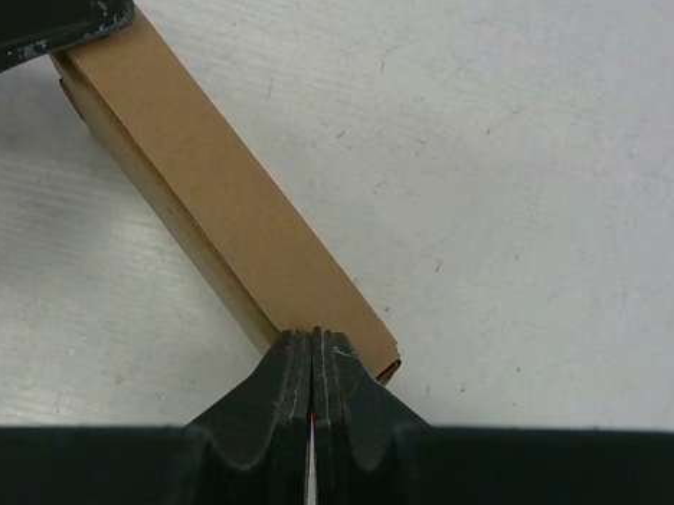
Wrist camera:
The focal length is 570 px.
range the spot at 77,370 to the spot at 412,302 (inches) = 5
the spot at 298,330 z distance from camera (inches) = 6
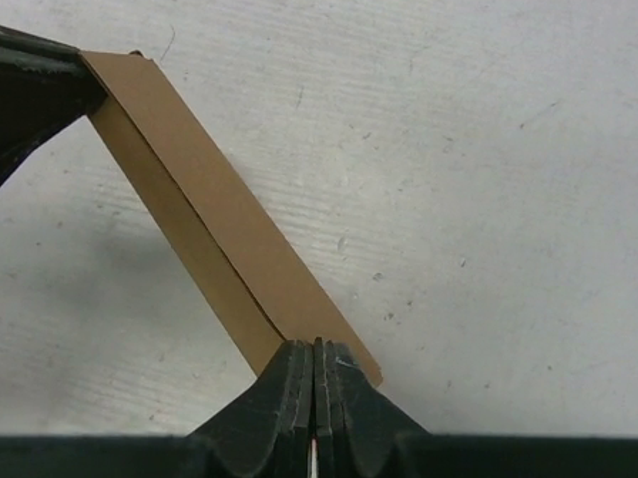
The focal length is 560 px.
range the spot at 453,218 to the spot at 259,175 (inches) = 3
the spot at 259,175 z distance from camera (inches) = 10
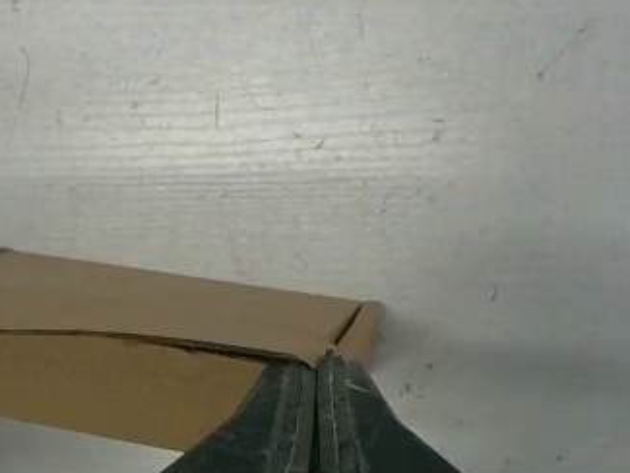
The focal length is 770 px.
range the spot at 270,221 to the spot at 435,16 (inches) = 3
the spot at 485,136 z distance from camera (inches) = 9
